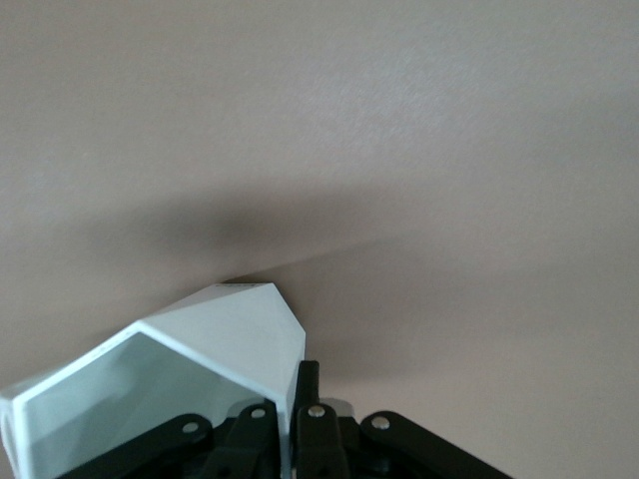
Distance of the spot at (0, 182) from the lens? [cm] That's 19.5 centimeters.
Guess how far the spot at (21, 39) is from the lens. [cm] The camera is 18.1 centimeters from the spot at (21, 39).
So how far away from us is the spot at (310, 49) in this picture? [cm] Close to 18.0 centimeters.
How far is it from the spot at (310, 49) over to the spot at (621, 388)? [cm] The distance is about 24.7 centimeters.
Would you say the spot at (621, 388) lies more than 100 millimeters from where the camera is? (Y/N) Y
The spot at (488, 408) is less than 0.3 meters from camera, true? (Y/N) Y
